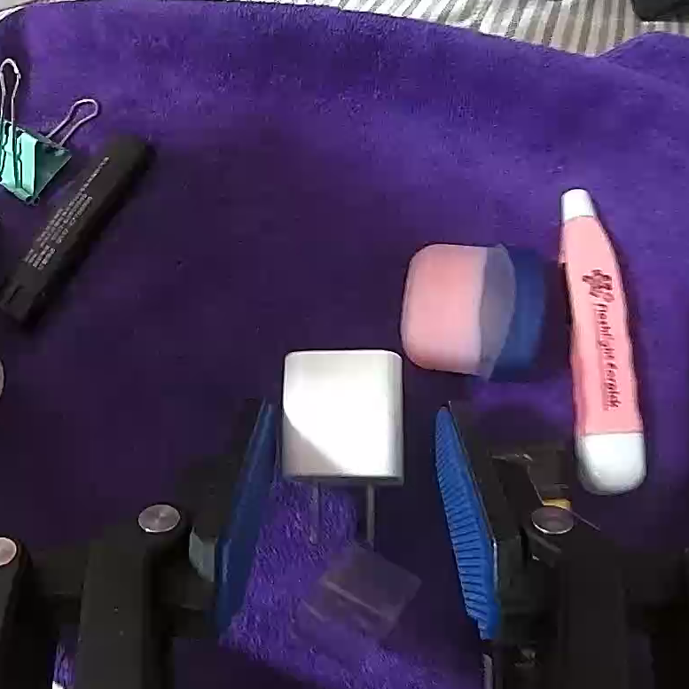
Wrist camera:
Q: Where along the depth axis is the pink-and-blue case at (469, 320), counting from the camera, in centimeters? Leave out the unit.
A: 12.9
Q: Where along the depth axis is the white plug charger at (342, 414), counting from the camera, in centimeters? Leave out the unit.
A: 11.4
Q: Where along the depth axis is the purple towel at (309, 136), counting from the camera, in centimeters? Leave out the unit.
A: 18.5
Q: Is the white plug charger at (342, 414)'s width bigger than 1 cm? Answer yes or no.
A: yes
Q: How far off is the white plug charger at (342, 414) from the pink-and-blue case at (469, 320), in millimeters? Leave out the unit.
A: 39
